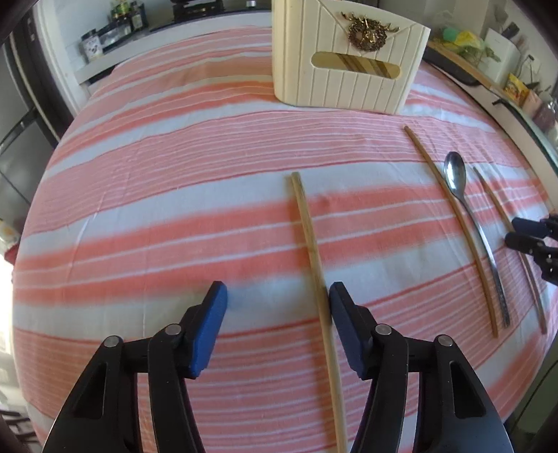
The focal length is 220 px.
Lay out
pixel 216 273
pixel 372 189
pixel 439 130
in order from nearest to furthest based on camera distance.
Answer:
pixel 216 273 < pixel 372 189 < pixel 439 130

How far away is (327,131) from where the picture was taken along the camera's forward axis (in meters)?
0.188

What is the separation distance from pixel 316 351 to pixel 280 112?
0.205 meters

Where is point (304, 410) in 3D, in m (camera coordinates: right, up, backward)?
(0.014, -0.098, -0.087)

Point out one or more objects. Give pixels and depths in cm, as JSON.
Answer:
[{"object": "chopstick", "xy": [309, 243], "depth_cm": 13.6}, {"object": "cream holder", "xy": [345, 60], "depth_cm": 16.3}]

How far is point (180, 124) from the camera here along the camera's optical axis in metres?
0.192

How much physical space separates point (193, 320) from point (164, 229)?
0.263ft

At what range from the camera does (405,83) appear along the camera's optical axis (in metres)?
0.174

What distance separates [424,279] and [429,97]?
32.3 cm

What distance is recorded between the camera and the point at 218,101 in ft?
0.694

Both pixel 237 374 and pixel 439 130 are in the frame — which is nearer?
pixel 237 374

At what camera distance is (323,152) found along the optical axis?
17.5 cm

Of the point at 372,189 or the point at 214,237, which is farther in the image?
the point at 372,189

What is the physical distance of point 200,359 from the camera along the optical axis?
0.068 m

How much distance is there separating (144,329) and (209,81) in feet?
0.945

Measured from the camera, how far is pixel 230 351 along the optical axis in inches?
4.09

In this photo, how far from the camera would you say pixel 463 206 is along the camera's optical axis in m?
0.156

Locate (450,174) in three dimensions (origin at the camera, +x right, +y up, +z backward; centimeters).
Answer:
(16.1, 5.0, -15.8)
